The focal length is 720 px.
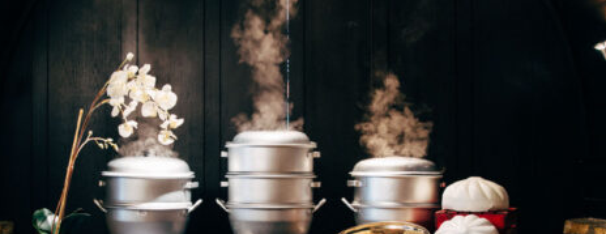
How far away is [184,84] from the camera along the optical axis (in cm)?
470

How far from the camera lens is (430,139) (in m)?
4.63

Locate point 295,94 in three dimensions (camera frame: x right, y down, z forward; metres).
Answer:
(-0.05, -0.15, 4.68)

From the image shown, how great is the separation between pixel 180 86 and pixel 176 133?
31 centimetres

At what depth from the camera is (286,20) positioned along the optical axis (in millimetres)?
4698

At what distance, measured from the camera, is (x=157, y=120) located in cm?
469

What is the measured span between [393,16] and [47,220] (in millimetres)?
2446

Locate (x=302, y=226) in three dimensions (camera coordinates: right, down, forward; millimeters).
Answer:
(-5, 617, 4086)

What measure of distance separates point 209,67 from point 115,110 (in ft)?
3.24

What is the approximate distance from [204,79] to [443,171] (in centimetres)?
164

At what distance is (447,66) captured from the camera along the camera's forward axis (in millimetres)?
4670

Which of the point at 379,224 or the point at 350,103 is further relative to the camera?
the point at 350,103

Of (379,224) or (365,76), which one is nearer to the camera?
(379,224)

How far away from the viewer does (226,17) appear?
4.71 metres

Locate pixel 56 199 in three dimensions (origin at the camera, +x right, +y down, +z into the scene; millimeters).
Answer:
(-1613, 538, 4717)

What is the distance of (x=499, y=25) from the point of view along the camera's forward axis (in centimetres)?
466

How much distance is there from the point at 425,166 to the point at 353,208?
19.2 inches

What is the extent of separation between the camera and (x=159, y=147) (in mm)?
4639

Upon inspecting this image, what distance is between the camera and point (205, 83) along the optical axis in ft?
15.4

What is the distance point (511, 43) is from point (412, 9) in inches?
26.5

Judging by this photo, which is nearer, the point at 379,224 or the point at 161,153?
the point at 379,224
